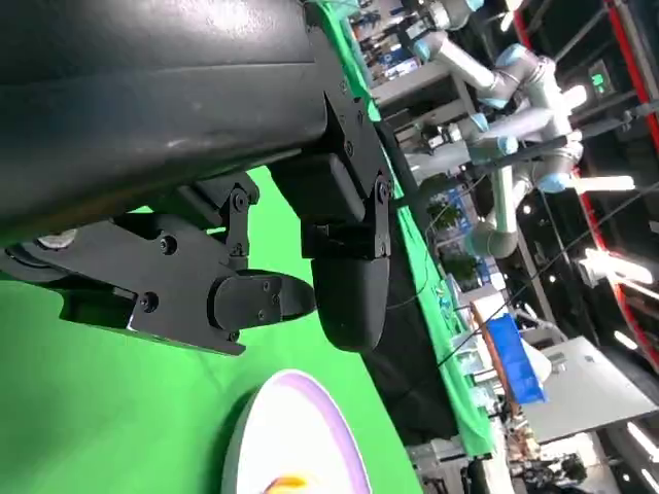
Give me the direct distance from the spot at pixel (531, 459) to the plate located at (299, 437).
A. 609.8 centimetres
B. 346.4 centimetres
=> A
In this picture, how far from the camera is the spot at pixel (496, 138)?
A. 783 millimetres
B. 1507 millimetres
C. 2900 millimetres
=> B
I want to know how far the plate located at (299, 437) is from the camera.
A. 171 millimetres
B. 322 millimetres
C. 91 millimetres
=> B
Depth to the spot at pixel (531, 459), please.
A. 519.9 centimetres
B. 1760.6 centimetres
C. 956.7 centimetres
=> A
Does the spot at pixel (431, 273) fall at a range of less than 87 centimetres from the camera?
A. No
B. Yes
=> A
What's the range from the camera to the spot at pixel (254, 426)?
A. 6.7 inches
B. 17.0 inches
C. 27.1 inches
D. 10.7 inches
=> D
